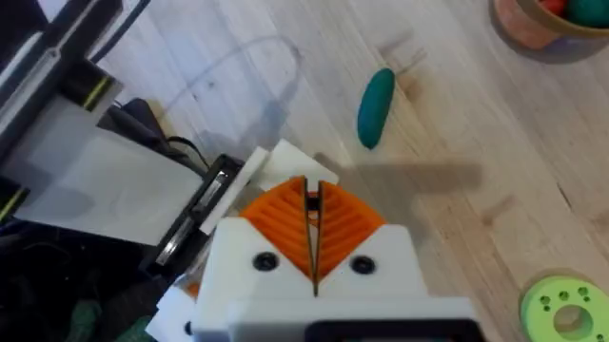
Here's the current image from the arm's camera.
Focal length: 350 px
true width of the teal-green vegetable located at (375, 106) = 32 mm.
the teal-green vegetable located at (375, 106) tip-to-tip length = 89 mm.
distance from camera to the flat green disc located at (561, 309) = 378 mm.
